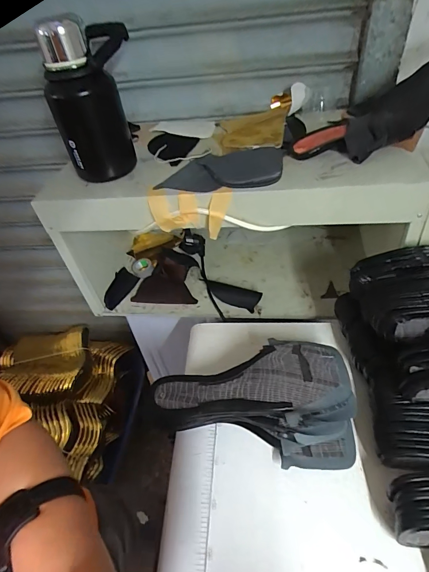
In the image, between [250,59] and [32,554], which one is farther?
[250,59]

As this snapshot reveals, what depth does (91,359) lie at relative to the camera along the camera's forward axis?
3.853ft

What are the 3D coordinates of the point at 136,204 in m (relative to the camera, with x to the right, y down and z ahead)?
(-0.118, -0.123, 0.529)

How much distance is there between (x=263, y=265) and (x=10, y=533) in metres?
0.614

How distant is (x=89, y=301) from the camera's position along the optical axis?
715mm

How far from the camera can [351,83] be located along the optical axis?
66.3 centimetres

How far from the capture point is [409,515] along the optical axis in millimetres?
359

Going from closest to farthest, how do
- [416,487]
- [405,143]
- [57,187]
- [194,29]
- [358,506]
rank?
[416,487] < [358,506] < [405,143] < [194,29] < [57,187]

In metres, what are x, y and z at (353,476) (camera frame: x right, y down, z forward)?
(0.172, 0.236, 0.435)

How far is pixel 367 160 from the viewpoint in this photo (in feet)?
1.640

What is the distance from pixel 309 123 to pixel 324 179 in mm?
258

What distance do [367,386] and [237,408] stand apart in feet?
0.651

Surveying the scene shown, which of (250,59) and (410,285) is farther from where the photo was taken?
(250,59)

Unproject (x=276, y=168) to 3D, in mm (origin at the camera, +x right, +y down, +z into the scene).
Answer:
(90, -170, 507)

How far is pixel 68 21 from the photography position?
0.455 meters

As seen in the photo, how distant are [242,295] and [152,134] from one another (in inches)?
14.38

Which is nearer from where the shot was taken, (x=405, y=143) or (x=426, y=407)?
(x=426, y=407)

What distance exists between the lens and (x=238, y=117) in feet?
2.256

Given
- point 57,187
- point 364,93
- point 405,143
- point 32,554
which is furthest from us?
point 57,187

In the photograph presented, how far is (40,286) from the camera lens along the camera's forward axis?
1161 millimetres

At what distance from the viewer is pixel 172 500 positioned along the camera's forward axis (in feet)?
1.442

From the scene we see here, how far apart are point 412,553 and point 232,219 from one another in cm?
45.2

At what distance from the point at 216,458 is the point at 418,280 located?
346 millimetres
